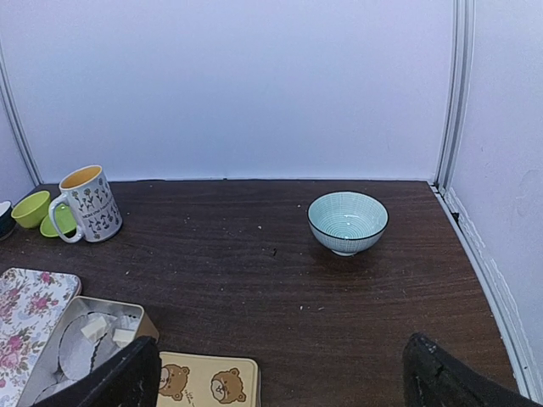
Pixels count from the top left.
In which direction, rightward or leftward from the camera, would a sideways sweep of the bear-print lid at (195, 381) bring it into contact with the mug? Answer: leftward
Pushing the mug over toward the bear-print lid: left or right, camera view? Answer: right
Sorting items by how far they are from the camera, farthest first, does the mug come after the bear-print lid? Answer: no
In a Cartesian frame with y pointing up over the image, would subtracting the y of the bear-print lid from the y of the mug give a negative or positive number? Answer: positive
A time-of-flight sensor at the camera times light round trips. Which gives the longer round trip: the mug or the bear-print lid? Answer: the mug
